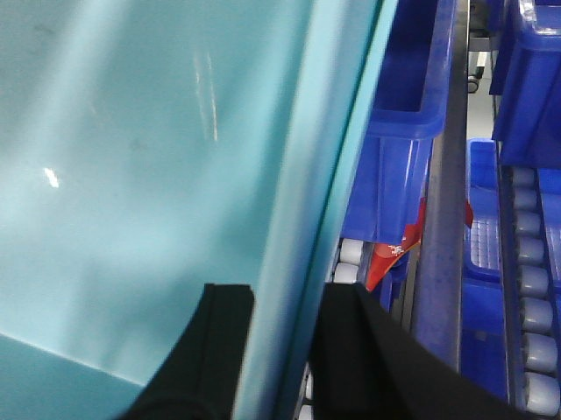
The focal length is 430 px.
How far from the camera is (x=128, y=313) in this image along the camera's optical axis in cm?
20.0

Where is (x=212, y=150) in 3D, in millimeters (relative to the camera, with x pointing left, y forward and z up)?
(31, 194, 20)

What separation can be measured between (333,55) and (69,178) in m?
0.160

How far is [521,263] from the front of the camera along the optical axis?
1.475 ft

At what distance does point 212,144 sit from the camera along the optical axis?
195mm

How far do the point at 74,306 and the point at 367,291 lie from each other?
6.13 inches

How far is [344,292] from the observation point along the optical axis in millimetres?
109

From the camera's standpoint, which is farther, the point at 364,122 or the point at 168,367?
the point at 364,122

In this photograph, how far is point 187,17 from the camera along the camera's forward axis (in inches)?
8.56

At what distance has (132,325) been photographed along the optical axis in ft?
0.657

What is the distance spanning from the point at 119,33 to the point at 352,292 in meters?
0.188

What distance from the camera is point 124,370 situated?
0.666ft

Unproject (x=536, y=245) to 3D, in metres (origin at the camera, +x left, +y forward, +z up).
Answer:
(-0.266, 0.456, -0.052)

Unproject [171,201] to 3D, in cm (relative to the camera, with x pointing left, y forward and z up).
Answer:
(4.9, 19.2, -0.3)

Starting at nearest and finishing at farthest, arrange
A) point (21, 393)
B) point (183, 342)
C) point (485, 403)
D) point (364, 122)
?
1. point (485, 403)
2. point (183, 342)
3. point (364, 122)
4. point (21, 393)

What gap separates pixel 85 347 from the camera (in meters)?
0.205

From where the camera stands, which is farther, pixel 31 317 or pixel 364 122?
pixel 31 317

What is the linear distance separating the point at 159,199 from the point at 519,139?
17.13 inches

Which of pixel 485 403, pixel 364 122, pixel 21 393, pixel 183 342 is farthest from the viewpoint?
pixel 21 393

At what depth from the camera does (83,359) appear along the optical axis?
20.6cm

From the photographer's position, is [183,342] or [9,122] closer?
[183,342]

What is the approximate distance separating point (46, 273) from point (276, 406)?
0.156 meters

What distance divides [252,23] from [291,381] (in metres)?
0.171
